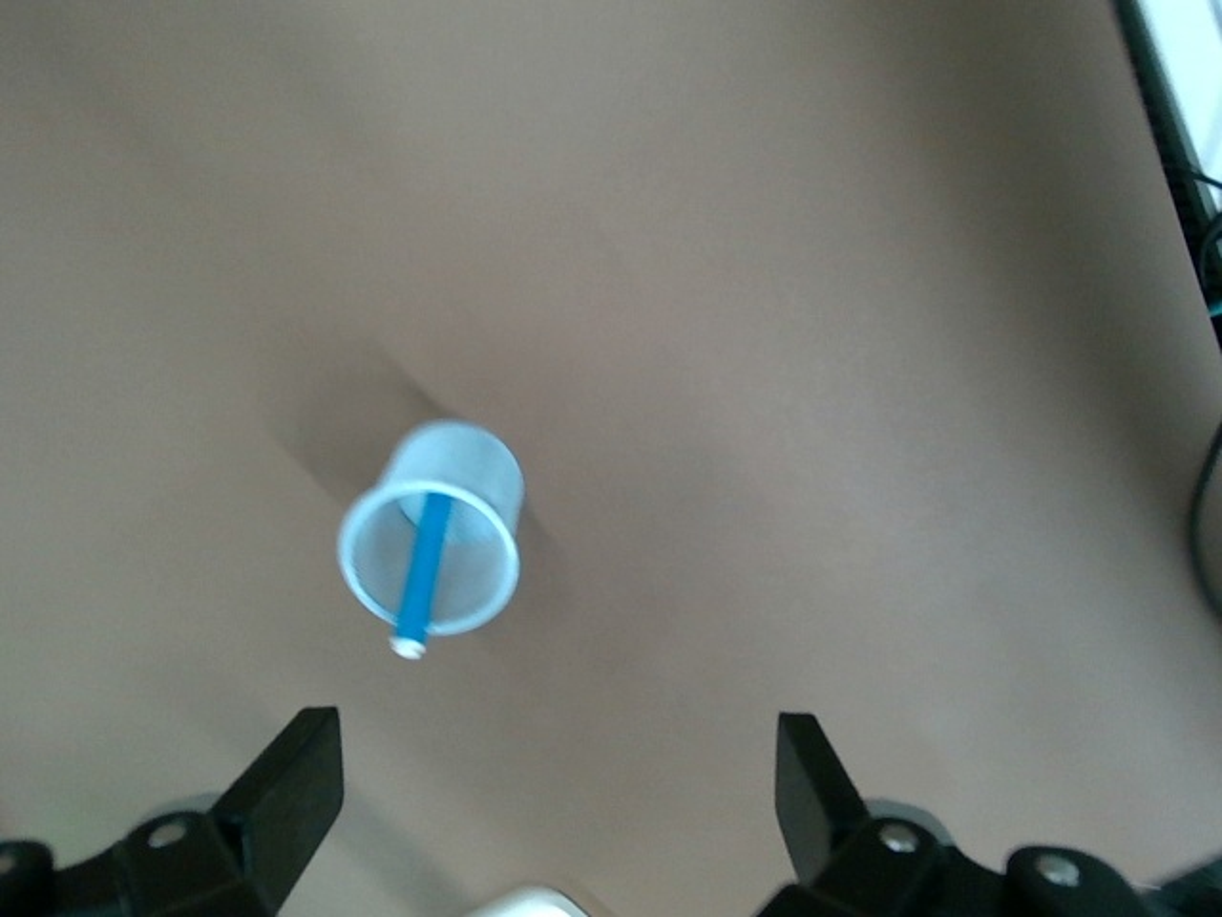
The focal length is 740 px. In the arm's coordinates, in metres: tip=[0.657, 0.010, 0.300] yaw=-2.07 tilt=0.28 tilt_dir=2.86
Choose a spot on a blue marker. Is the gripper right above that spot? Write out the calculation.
Blue marker: at (409, 639)
Where the gripper would land: (560, 371)
Offset right in the image ≈ -0.080 m
Offset up in the image ≈ -0.106 m
Image right, in the arm's axes = (cos(yaw), sin(yaw)) = (cos(-2.07), sin(-2.07)) = (-0.479, -0.878)
Image up, in the arm's axes = (-sin(yaw), cos(yaw)) = (0.878, -0.479)
Move = offset right · image right + offset up · image up = -0.080 · (-0.479, -0.878) + (-0.106) · (0.878, -0.479) = (-0.055, 0.121) m
Target = tip + move = (0.657, 0.010) + (-0.055, 0.121) = (0.602, 0.131) m
Length of the move = √((-0.055)² + 0.121²) = 0.133 m
Lined up (within 0.02 m)? 0.133 ≥ 0.02, so no
